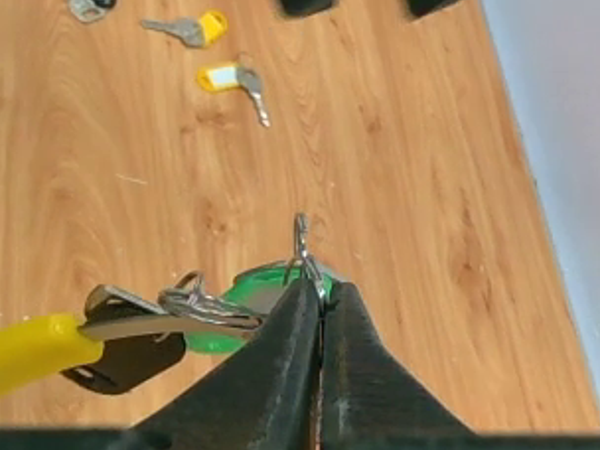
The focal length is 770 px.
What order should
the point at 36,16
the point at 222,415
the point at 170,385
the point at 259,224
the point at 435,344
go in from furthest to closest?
the point at 435,344 → the point at 259,224 → the point at 36,16 → the point at 170,385 → the point at 222,415

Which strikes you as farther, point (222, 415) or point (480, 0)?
point (480, 0)

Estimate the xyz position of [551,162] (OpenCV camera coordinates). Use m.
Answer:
(0.293, -0.072, 0.872)

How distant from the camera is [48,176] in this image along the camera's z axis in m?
0.492

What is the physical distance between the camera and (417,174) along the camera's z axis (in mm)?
732

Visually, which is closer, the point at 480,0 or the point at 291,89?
the point at 291,89

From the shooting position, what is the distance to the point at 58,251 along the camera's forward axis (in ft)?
1.561

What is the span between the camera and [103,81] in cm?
54.7

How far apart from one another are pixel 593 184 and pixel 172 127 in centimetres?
49.1

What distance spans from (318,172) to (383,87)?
15.5cm

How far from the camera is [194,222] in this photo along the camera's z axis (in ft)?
1.796

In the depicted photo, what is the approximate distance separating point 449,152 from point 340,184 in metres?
0.174

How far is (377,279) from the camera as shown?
2.100 ft

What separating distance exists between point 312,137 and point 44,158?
0.787 feet

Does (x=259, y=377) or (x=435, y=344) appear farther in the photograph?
(x=435, y=344)

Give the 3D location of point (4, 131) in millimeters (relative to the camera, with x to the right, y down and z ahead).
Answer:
(-181, -58, 486)

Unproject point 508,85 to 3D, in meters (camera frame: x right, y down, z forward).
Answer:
(0.254, -0.170, 0.916)

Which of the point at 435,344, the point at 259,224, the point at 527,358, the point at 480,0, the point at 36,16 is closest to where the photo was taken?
the point at 36,16

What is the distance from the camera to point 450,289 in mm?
693

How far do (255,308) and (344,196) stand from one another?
1.655 feet

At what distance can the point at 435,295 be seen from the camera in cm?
67.7

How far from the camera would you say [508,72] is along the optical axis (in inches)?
36.88

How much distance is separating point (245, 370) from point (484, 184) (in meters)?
0.728
